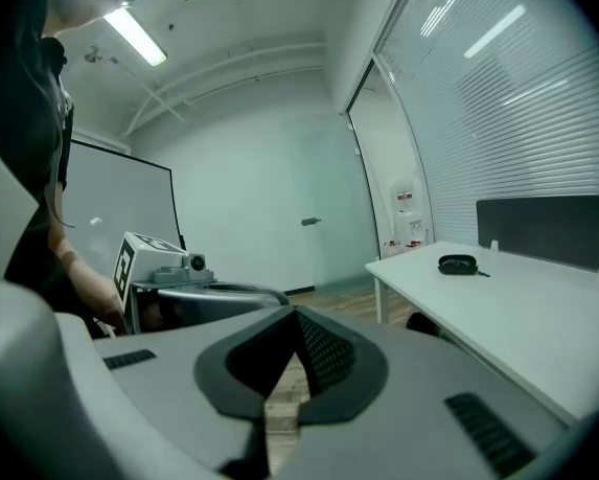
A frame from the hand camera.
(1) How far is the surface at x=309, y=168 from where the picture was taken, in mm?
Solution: 1728
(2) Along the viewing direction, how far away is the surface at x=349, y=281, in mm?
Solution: 1883
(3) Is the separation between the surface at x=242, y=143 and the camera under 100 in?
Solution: Yes.
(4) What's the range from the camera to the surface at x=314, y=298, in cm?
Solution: 195.3
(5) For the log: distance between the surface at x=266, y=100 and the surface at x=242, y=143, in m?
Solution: 0.726
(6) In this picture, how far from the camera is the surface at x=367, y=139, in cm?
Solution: 187.7
